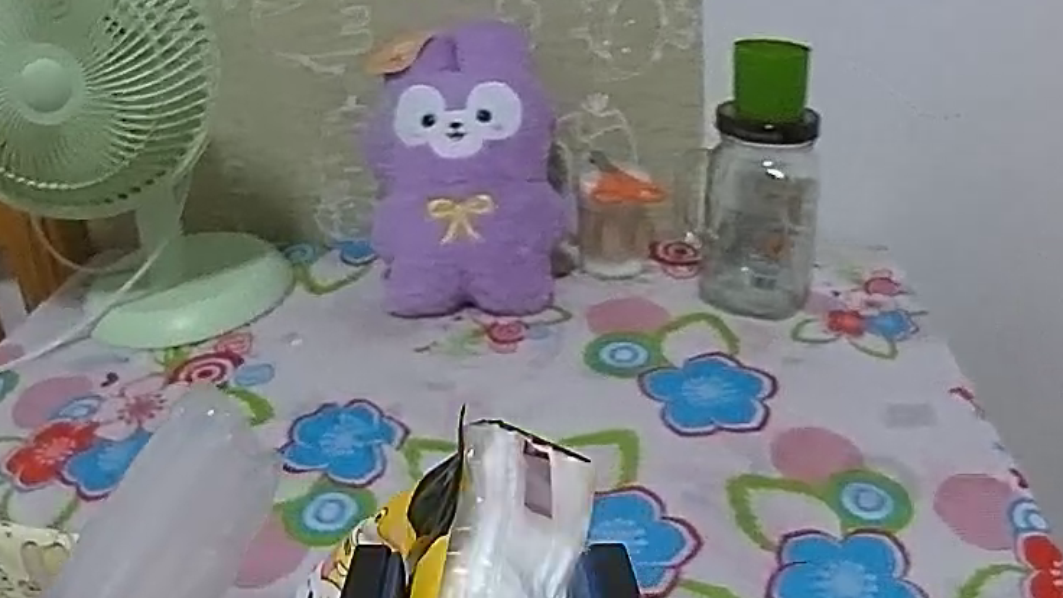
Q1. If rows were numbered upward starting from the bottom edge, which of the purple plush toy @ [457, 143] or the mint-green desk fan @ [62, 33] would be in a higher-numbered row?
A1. the mint-green desk fan

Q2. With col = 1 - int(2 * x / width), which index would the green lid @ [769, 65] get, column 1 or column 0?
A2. column 0

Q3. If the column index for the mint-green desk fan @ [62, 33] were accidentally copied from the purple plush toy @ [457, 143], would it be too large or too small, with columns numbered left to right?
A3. too large

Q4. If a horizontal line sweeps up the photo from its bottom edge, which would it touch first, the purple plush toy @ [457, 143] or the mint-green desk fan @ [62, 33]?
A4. the purple plush toy

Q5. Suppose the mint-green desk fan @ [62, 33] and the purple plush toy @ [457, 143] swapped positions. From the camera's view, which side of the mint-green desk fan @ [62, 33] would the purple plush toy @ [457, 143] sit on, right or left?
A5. left

